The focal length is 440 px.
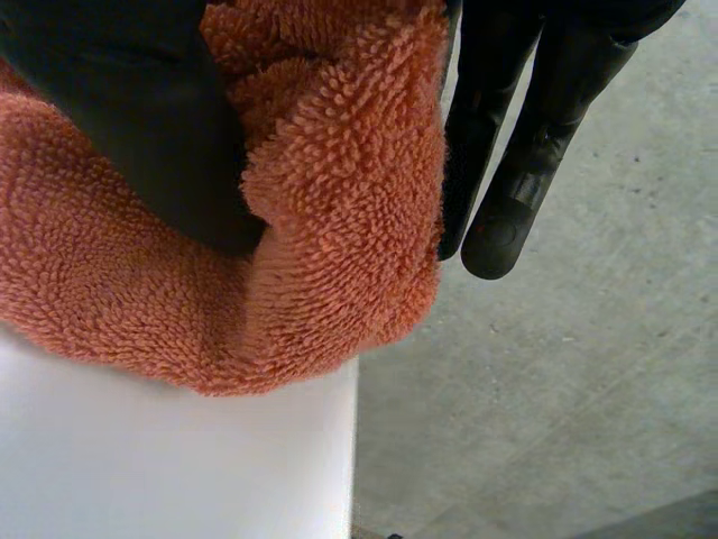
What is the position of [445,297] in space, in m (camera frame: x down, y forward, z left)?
(0.044, 0.620, -0.127)

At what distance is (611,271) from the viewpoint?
0.59 m

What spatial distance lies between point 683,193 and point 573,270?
0.505 ft

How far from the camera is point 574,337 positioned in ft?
2.12

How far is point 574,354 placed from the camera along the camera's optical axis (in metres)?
0.66

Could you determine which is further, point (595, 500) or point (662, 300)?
point (595, 500)

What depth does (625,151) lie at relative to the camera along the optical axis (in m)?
0.51

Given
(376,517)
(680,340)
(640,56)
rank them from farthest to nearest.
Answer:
(376,517) > (680,340) > (640,56)

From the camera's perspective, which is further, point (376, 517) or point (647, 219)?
point (376, 517)

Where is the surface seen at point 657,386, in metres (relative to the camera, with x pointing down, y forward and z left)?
(0.190, 0.687, -0.476)

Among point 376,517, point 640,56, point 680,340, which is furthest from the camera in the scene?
point 376,517

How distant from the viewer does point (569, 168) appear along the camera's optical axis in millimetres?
526

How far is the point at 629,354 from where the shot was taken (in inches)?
25.91

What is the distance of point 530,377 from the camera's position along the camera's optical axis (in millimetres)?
688

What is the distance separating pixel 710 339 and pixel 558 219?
12.66 inches

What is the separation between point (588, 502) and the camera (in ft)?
2.75

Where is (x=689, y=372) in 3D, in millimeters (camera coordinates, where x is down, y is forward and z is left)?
(163, 671, -513)

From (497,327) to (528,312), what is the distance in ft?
0.16

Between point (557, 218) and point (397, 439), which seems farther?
point (397, 439)

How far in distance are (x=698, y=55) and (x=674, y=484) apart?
74.2 centimetres

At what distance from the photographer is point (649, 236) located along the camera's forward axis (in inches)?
22.22

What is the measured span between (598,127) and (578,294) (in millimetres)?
229

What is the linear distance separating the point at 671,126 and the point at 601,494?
2.241ft
